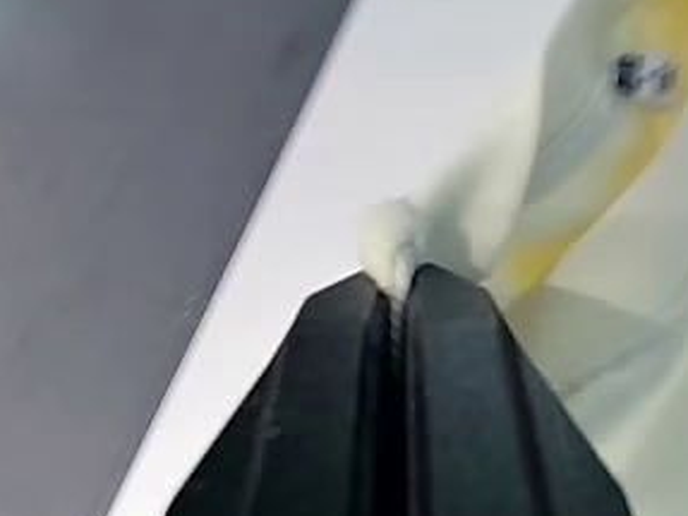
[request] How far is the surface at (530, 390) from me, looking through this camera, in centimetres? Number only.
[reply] 6.6
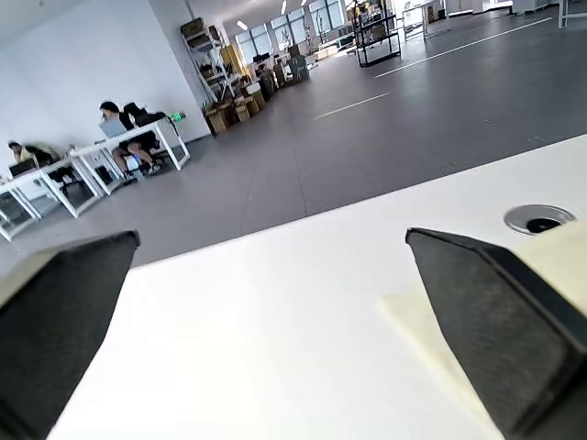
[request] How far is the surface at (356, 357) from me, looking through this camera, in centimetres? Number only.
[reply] 26.0
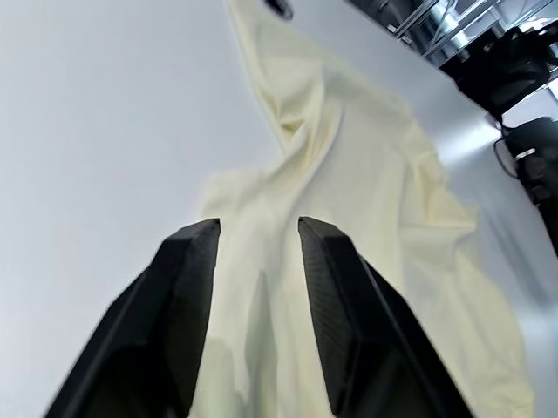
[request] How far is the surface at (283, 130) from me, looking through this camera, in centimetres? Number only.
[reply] 22.7
